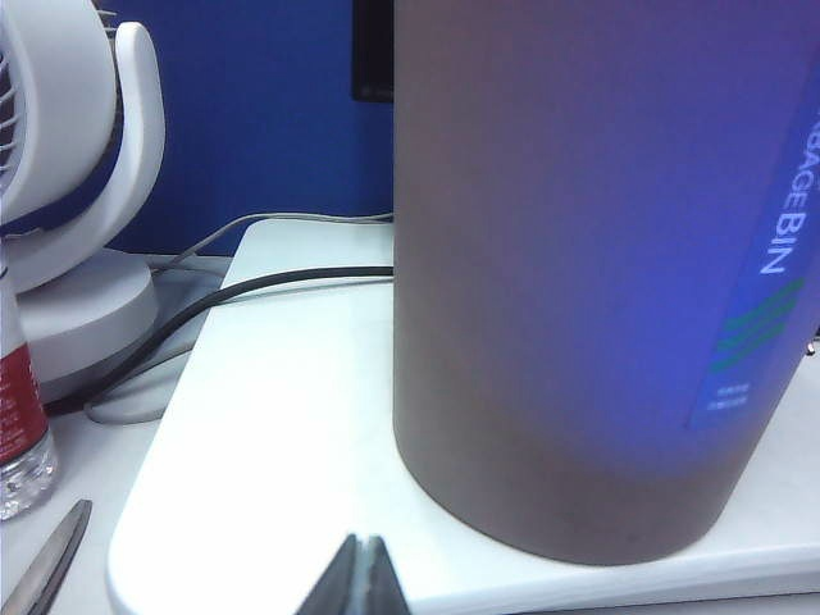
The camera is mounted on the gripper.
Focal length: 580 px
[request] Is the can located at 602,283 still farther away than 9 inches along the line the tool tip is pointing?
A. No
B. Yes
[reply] A
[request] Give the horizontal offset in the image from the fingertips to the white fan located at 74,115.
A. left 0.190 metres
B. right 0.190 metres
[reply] A
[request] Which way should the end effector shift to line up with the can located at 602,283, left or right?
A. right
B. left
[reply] A
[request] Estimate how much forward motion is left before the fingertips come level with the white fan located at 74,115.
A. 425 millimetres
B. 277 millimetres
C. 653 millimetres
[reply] B
